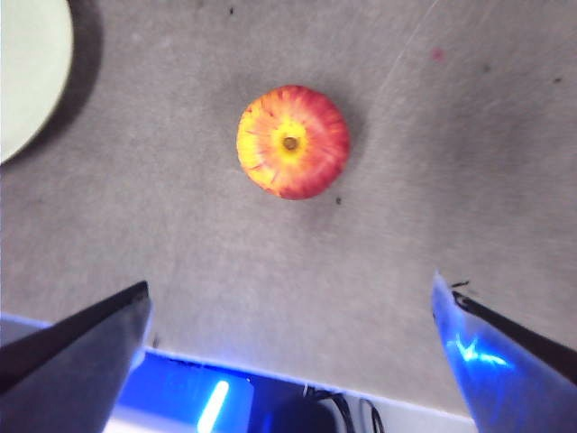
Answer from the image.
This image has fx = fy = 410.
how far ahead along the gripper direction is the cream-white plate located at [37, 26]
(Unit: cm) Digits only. 22.4
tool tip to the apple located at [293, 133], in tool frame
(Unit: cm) left 0.1, up 3.1, forward 12.8
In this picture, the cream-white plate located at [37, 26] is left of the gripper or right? left
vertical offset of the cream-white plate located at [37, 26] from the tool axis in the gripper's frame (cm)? up 9.5
